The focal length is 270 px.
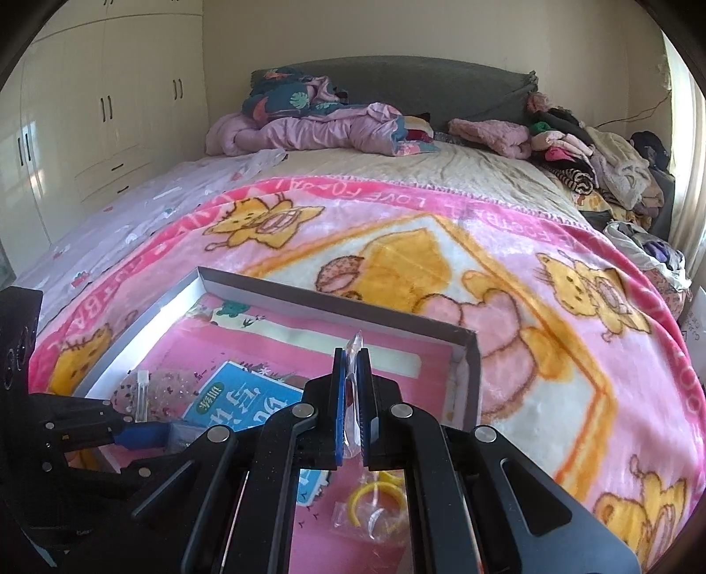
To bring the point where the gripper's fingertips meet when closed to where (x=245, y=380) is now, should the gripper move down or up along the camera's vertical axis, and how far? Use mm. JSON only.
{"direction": "down", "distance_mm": 39}

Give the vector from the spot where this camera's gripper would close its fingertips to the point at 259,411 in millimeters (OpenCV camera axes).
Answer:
(-71, 55, 54)

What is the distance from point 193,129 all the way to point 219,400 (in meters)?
2.848

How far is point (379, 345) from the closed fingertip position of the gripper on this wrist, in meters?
0.109

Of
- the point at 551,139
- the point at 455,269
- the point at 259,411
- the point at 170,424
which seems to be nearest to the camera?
the point at 170,424

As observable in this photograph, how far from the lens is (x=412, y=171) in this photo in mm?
784

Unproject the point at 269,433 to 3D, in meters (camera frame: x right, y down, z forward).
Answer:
(-0.023, 0.041, 0.067)

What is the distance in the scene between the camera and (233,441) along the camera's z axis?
0.064 metres

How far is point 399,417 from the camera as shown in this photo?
0.074 meters

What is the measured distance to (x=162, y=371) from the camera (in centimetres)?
17.8

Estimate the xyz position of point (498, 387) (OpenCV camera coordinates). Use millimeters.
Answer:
(127, 84, 197)

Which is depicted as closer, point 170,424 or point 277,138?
point 170,424

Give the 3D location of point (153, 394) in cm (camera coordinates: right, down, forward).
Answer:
(-15.3, 8.0, 15.7)

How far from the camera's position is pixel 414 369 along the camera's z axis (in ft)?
0.708

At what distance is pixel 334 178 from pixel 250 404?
1.774 feet

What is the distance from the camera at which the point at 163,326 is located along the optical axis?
0.798 ft

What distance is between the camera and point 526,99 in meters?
1.145

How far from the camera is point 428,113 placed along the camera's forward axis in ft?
4.783

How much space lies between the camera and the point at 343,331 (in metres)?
0.244

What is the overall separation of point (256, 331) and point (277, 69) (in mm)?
1818

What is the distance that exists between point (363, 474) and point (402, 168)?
851mm

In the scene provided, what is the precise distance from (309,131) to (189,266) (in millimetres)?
1026

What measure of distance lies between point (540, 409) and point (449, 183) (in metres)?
0.667

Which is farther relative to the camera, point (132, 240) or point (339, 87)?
point (339, 87)

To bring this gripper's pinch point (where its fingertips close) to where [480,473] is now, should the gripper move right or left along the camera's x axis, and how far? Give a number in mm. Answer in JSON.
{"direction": "right", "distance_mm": 33}

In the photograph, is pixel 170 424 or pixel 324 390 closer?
pixel 324 390

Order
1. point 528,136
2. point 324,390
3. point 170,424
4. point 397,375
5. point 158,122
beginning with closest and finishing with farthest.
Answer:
1. point 324,390
2. point 170,424
3. point 397,375
4. point 528,136
5. point 158,122
